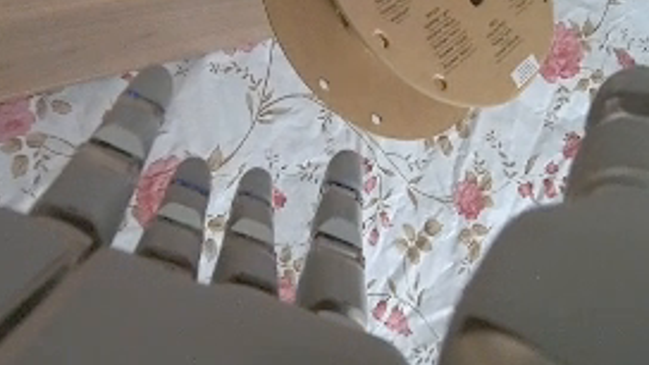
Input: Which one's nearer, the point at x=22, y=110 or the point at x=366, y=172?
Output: the point at x=22, y=110
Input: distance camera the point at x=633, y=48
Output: 82.1 cm
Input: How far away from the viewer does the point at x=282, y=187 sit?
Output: 65.2 cm
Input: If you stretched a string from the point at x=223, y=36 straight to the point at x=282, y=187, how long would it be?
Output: 18.0 cm
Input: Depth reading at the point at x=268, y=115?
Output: 65.6 cm
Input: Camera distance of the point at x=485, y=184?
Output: 72.2 cm
